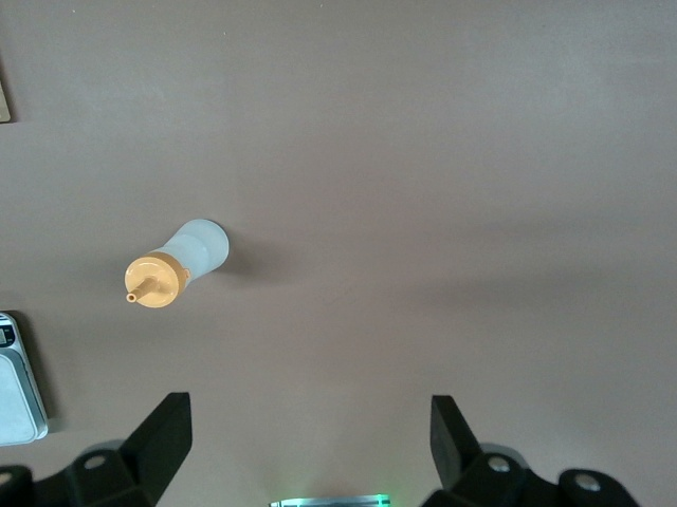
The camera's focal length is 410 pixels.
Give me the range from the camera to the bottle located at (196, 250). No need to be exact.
45 cm

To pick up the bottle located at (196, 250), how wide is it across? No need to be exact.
5 cm

